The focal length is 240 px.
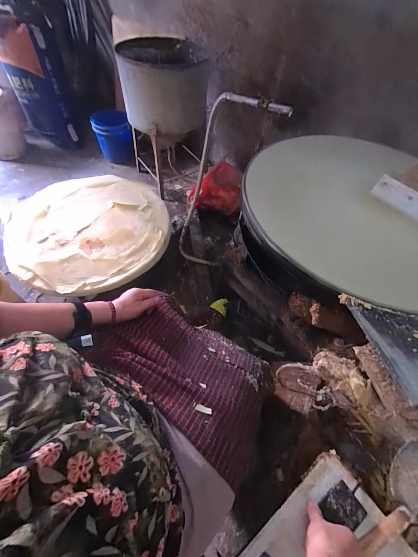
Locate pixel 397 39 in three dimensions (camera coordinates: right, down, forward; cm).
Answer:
(74.4, -94.3, 94.8)

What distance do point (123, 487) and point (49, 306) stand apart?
38.6cm

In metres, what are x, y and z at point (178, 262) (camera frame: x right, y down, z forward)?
(-0.196, -0.099, 1.530)

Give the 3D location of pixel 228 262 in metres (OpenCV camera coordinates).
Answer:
(0.087, -0.071, 1.044)

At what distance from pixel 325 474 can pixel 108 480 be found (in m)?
0.54

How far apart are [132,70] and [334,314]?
1.32 m

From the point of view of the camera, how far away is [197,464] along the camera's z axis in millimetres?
427

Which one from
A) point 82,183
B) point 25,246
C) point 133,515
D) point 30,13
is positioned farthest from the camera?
point 30,13

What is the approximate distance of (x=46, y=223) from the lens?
1.16m

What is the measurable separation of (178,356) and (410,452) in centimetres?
48.2

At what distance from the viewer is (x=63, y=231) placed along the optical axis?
1.10 m

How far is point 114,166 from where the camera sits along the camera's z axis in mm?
1927

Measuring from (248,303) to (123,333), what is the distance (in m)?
0.65

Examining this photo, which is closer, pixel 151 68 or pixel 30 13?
pixel 151 68

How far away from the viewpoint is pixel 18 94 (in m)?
1.81

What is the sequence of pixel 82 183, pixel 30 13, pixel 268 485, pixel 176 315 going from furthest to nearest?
pixel 30 13 → pixel 82 183 → pixel 268 485 → pixel 176 315

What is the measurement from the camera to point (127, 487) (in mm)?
244

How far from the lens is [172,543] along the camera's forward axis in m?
0.35

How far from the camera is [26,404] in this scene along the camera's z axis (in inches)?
9.37

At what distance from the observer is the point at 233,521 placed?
2.382 ft

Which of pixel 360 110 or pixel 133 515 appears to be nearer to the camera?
pixel 133 515

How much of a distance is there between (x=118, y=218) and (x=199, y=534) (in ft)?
3.79
